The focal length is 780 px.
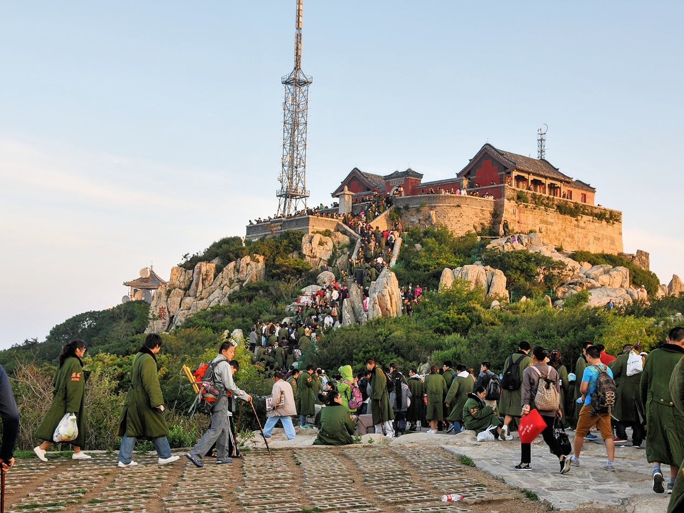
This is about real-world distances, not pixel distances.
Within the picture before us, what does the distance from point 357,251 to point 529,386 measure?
3249 centimetres

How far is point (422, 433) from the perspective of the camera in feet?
45.9

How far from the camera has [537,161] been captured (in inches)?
2052

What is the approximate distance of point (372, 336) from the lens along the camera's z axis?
29.7 m

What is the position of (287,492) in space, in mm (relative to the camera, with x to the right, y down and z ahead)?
(-584, 2519, 8361)

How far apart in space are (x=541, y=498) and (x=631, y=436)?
5.75 meters

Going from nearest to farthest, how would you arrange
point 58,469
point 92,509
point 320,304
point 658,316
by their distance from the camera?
point 92,509, point 58,469, point 658,316, point 320,304

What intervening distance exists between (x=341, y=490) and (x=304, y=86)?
52283mm

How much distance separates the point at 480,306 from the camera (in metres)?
32.7

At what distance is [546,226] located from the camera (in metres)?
47.2

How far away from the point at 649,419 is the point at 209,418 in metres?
9.36

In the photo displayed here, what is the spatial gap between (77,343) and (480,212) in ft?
121

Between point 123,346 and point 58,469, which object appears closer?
point 58,469

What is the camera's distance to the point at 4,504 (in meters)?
6.68

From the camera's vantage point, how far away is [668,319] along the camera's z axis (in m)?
21.6

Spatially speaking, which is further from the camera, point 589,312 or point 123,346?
point 123,346

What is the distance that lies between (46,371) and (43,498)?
15010 mm

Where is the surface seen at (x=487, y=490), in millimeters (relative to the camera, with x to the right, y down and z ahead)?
(1587, 2550, 8510)

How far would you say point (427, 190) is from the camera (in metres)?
47.2

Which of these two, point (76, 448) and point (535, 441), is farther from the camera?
point (535, 441)

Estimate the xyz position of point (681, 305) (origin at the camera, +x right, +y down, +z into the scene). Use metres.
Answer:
(12.65, 1.81, 28.95)

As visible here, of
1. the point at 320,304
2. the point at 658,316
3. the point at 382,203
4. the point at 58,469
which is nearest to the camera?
the point at 58,469

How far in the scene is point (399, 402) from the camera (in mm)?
15626
